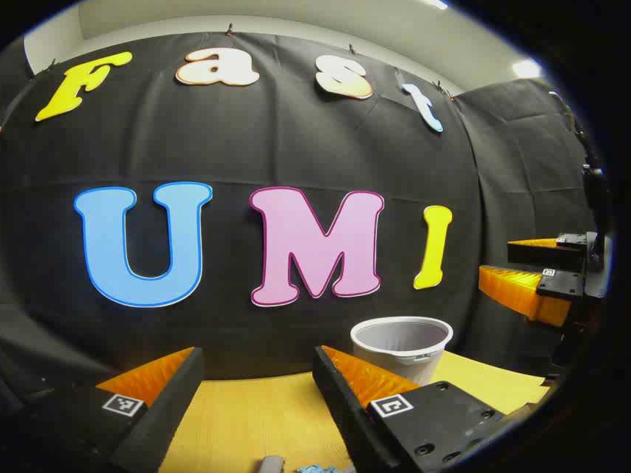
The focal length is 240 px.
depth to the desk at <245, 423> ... 35.8 cm
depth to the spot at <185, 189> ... 42.2 cm
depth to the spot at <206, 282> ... 45.3 cm
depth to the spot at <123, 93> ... 34.1 cm
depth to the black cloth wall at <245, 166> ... 47.4 cm
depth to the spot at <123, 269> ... 36.6 cm
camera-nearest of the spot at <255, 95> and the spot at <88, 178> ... the spot at <88, 178>
